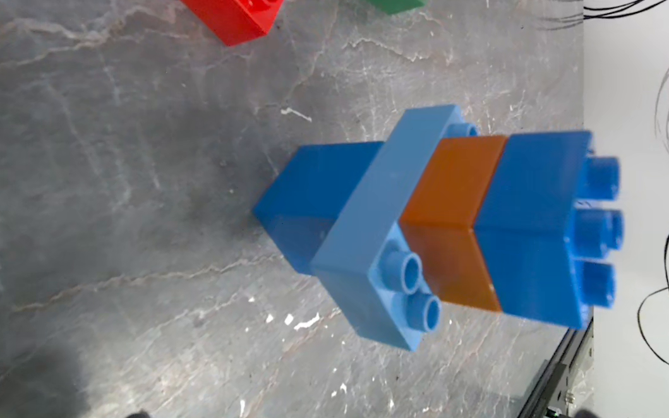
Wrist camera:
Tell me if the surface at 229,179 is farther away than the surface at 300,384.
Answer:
no
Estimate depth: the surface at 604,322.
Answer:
about 0.624 meters
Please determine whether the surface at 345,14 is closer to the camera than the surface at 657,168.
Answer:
yes
